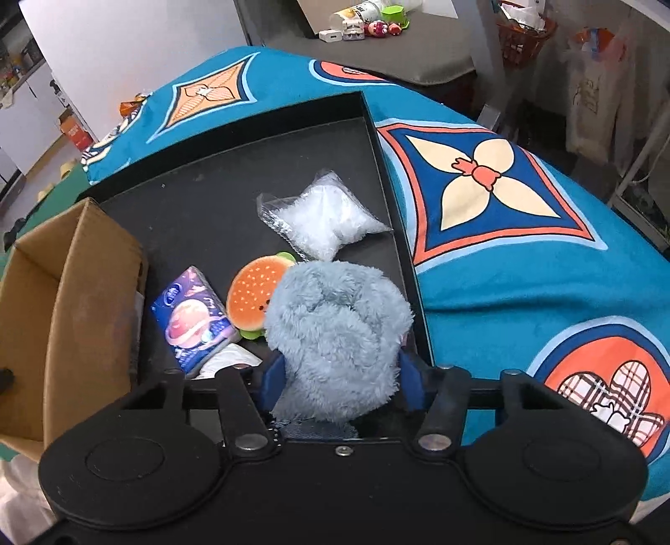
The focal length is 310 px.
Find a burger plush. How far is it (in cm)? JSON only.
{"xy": [251, 295], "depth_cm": 19.3}
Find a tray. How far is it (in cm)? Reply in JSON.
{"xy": [235, 125], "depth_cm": 28.0}
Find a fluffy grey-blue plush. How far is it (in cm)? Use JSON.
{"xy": [337, 330], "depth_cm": 12.4}
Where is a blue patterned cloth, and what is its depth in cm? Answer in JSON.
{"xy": [502, 188], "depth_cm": 23.5}
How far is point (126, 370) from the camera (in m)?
0.198
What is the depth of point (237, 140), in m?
0.295
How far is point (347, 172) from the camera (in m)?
0.261
